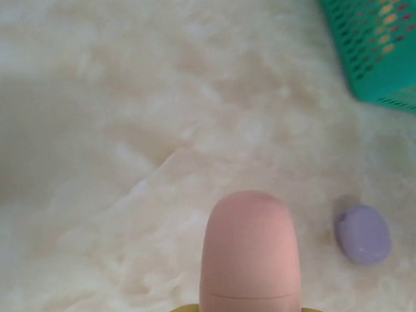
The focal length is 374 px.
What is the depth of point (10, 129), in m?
0.187
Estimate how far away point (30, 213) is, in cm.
17.9
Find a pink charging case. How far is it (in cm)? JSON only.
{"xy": [246, 259], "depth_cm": 7.4}
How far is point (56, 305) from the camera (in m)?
0.171
